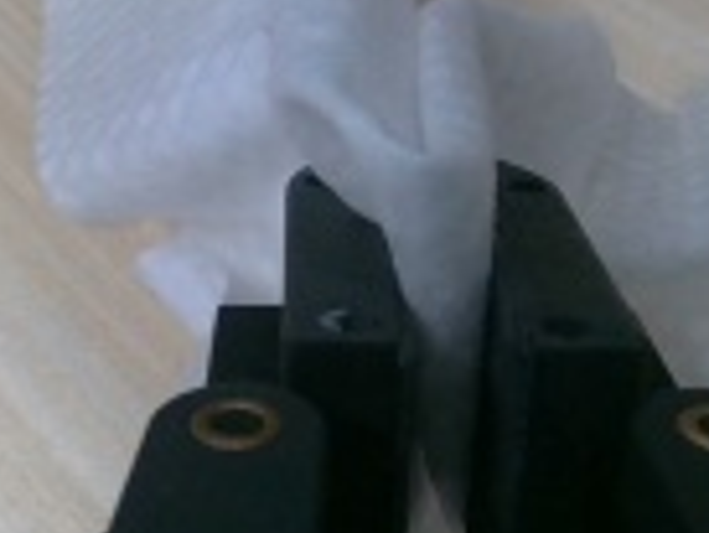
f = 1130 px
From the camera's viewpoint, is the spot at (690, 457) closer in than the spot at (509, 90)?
yes

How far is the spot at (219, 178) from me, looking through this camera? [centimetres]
12.1 cm

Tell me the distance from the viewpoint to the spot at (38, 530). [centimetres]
13.6 cm

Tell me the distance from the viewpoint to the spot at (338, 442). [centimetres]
7.8 cm

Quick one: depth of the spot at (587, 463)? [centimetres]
7.7 cm

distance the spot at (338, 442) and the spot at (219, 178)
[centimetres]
5.0 cm

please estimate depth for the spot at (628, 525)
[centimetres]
7.1 cm

